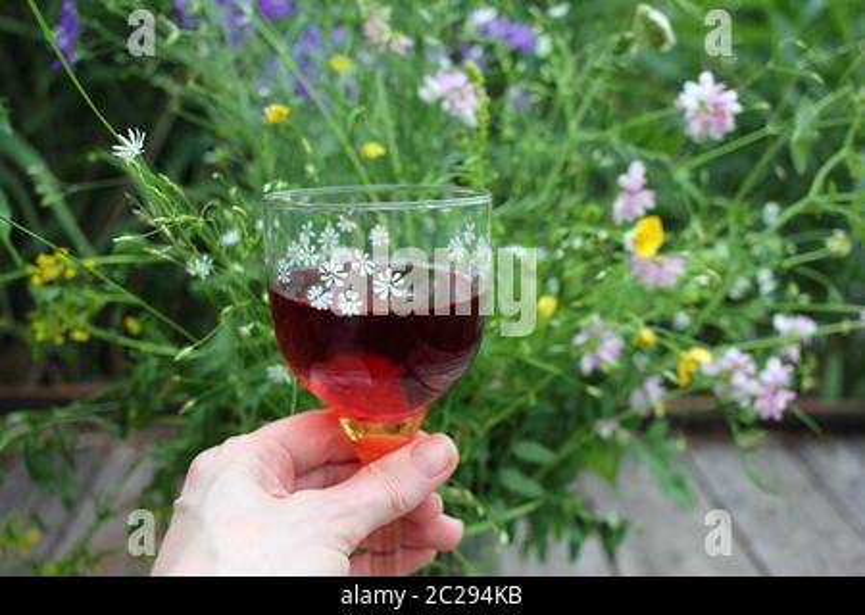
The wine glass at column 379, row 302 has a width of 6 cm.
